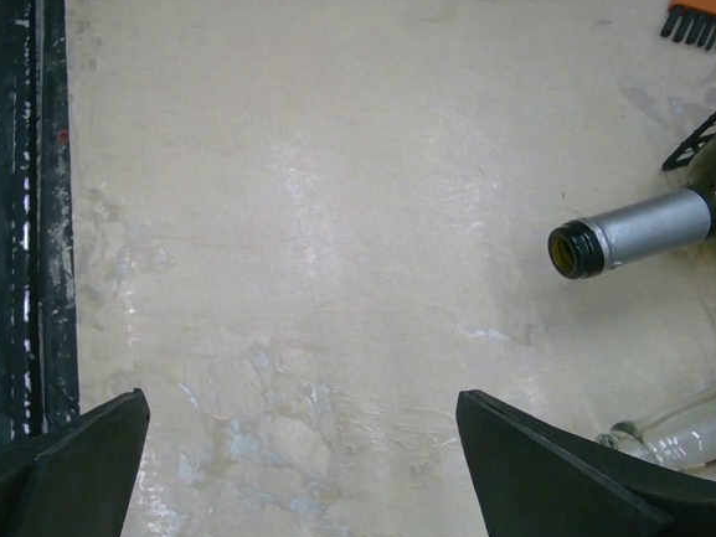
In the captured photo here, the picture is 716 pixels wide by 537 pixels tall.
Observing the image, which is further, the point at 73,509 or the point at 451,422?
the point at 451,422

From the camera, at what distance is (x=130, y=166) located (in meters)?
0.335

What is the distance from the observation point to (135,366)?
295 mm

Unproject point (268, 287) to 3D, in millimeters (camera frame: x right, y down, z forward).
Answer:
(-53, 11, 313)

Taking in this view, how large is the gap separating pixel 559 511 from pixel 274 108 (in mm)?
312

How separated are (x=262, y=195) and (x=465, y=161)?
0.129 m

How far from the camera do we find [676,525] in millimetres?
64

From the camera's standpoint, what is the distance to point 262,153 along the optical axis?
341mm

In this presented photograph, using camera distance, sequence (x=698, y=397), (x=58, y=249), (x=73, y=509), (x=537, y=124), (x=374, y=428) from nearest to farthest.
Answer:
(x=73, y=509) → (x=698, y=397) → (x=374, y=428) → (x=58, y=249) → (x=537, y=124)

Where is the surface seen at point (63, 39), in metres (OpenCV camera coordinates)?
(-0.210, -0.164, 0.365)

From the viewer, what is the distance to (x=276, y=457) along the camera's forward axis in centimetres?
28.3

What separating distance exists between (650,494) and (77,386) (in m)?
0.295

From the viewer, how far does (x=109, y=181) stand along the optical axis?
1.087ft

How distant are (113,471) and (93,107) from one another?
1.008ft

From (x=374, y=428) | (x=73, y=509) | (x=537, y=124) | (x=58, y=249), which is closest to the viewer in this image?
(x=73, y=509)

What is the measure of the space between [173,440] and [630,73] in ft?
1.206

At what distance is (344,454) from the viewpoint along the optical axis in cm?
28.5

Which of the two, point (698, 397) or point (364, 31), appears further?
point (364, 31)

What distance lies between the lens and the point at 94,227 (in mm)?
321

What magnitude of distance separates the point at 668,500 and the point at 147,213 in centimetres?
31.4

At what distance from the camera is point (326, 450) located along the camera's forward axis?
11.24 inches

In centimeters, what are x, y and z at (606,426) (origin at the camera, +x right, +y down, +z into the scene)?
(13.1, 8.4, 29.7)

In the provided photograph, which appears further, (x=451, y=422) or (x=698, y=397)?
(x=451, y=422)
